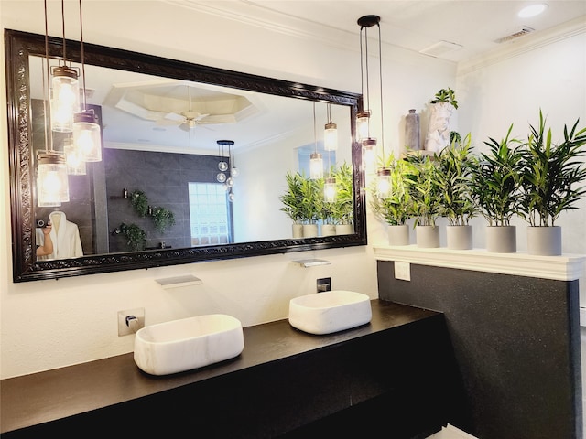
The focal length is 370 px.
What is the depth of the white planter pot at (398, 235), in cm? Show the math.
Edges: (387, 235), (409, 235)
Actual size ≈ 14.5 cm
Size in the image = 409 − 387 = 22 px
Distance from the camera = focal length × actual size / size in the image = 370 × 14.5 / 22 = 243.9 cm
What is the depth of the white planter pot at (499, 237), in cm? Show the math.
Edges: (486, 239), (516, 239)
Actual size ≈ 15.4 cm
Size in the image = 516 − 486 = 30 px
Distance from the camera = focal length × actual size / size in the image = 370 × 15.4 / 30 = 189.9 cm
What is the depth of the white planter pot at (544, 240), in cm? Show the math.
Edges: (527, 240), (561, 240)
Actual size ≈ 15.7 cm
Size in the image = 561 − 527 = 34 px
Distance from the camera = focal length × actual size / size in the image = 370 × 15.7 / 34 = 170.9 cm
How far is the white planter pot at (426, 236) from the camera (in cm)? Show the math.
Edges: (415, 236), (439, 236)
Actual size ≈ 14.7 cm
Size in the image = 439 − 415 = 24 px
Distance from the camera = focal length × actual size / size in the image = 370 × 14.7 / 24 = 226.6 cm
